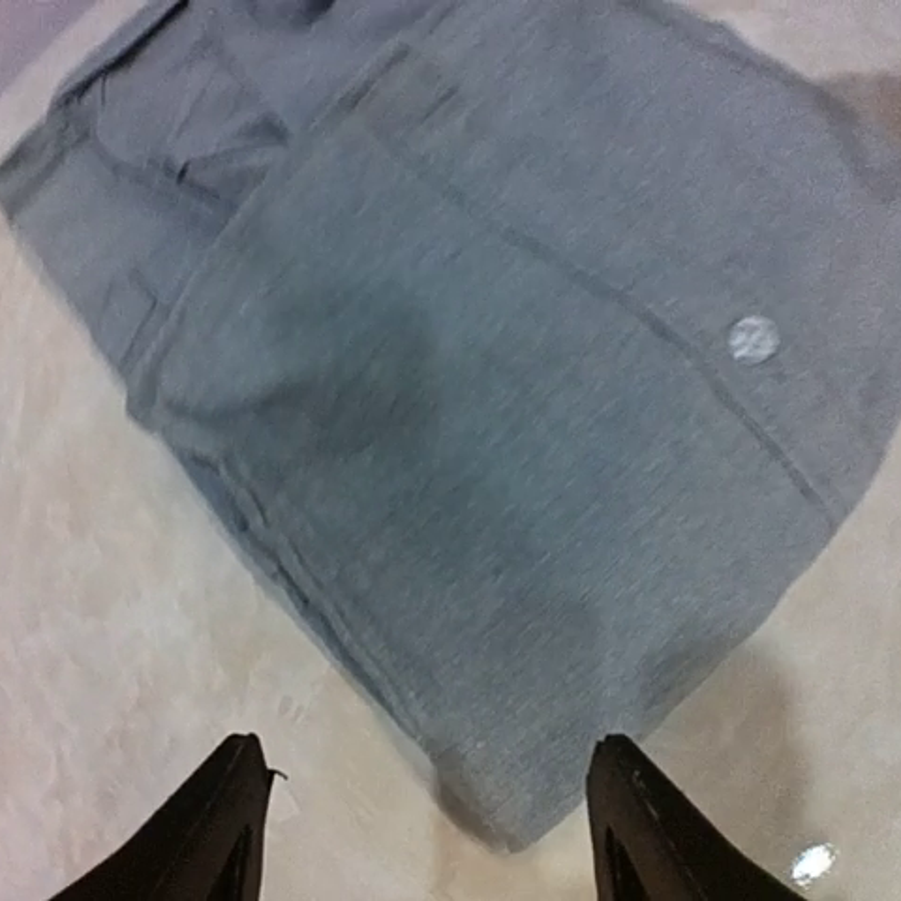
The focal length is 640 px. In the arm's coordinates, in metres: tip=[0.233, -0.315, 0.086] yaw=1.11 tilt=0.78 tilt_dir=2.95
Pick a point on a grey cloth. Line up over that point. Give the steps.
Grey cloth: at (415, 263)
Going straight down, the gripper lands at: (497, 719)
Error right in the image ≈ -0.018 m
Error up in the image ≈ 0.132 m
Image right, in the arm's axes = (cos(yaw), sin(yaw)) = (cos(1.11), sin(1.11)) = (0.445, 0.896)
Image up, in the arm's axes = (-sin(yaw), cos(yaw)) = (-0.896, 0.445)
Move = error right × image right + error up × image up = -0.018 × (0.445, 0.896) + 0.132 × (-0.896, 0.445) = (-0.126, 0.043) m
New position = tip + move = (0.233, -0.315) + (-0.126, 0.043) = (0.107, -0.272) m
Distance to move = √((-0.126)² + 0.043²) = 0.133 m
Lined up to begin with (within 0.02 m)? 0.133 ≥ 0.02, so no
